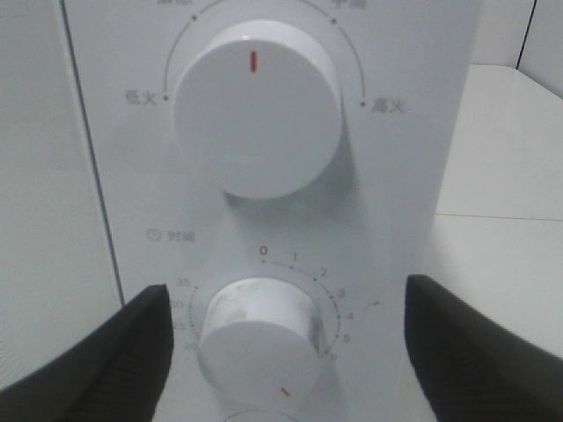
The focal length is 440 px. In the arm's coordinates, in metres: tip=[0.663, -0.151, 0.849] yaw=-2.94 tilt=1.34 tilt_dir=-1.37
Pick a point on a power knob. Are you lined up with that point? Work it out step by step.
Power knob: at (257, 109)
Spot straight below the gripper: (282, 308)
Offset right in the image ≈ -0.007 m
Offset up in the image ≈ 0.004 m
Image right, in the arm's axes = (cos(yaw), sin(yaw)) = (cos(-2.94), sin(-2.94)) = (-0.980, -0.200)
Image up, in the arm's axes = (-sin(yaw), cos(yaw)) = (0.200, -0.980)
Move = offset right * image right + offset up * image up = -0.007 * (-0.980, -0.200) + 0.004 * (0.200, -0.980) = (0.008, -0.003) m
Goal = tip + move = (0.663, -0.151) + (0.008, -0.003) = (0.671, -0.154) m
Length of the move = sqrt(0.008^2 + (-0.003)^2) = 0.009 m
Lined up (within 0.02 m)? 0.009 < 0.02, so yes
